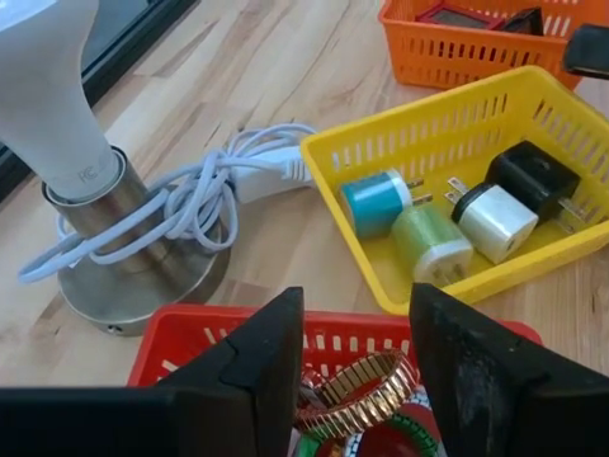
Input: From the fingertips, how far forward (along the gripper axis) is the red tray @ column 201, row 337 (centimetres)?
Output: Something like 5.3 centimetres.
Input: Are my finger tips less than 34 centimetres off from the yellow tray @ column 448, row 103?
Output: Yes.
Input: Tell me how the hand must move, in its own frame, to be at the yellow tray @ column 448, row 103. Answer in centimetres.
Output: The gripper should go 6.1 centimetres to the right, 4.5 centimetres up and 14.9 centimetres forward.
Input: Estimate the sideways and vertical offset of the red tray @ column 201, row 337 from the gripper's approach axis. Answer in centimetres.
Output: To center the red tray @ column 201, row 337 on the tool axis, the gripper moves 6.3 centimetres to the left and 4.7 centimetres down.
